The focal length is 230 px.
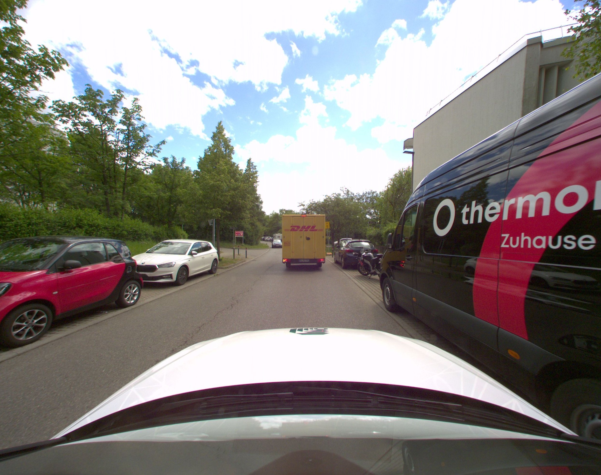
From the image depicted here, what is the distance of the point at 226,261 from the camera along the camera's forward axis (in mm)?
14048

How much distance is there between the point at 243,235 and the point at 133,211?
46.7ft

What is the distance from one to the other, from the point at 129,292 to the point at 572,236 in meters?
6.92

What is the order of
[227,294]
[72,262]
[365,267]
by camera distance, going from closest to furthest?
1. [72,262]
2. [227,294]
3. [365,267]

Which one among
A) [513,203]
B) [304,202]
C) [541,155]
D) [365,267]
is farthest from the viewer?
[304,202]

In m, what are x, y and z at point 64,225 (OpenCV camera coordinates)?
(-11.11, -0.56, 11.26)

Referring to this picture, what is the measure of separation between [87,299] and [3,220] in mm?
8605

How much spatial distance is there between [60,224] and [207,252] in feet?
24.4

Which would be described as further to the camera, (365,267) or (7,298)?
(365,267)

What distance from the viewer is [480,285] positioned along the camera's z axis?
2.16 m

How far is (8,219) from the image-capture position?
8979mm

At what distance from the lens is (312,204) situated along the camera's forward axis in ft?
78.4

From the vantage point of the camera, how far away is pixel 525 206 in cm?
176

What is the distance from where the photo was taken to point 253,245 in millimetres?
37351

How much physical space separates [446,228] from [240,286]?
6.40 meters

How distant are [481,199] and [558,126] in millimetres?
780

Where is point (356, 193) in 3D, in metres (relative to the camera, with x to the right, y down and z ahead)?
(11.54, -8.84, 47.75)

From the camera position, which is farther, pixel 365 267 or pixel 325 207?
pixel 325 207

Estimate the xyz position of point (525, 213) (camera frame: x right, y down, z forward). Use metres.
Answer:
(1.73, -0.18, 1.77)

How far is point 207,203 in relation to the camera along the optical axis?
13.2 meters

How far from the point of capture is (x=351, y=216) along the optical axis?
83.9 ft

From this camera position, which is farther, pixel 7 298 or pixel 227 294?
pixel 227 294

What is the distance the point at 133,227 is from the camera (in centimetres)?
1591
